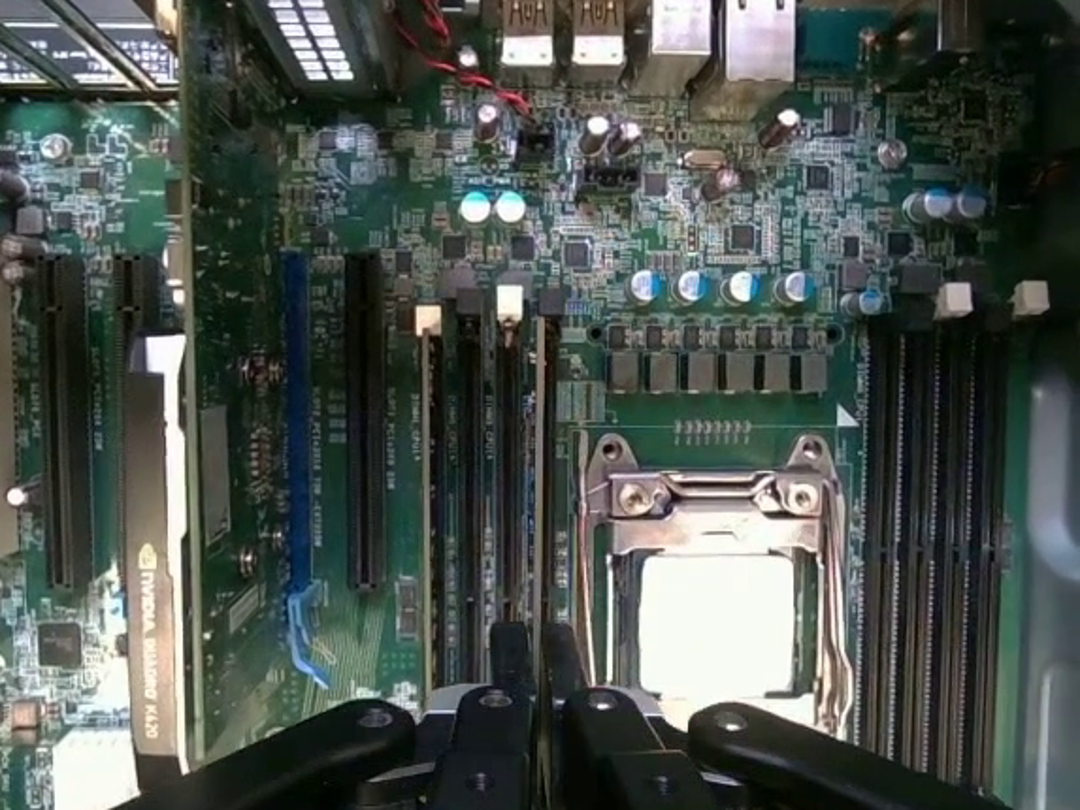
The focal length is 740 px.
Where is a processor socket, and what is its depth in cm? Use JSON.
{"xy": [722, 590], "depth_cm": 20.1}
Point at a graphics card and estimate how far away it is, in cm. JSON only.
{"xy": [157, 564], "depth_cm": 13.5}
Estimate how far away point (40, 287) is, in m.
0.193
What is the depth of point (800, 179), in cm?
20.3
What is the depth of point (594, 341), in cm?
20.4
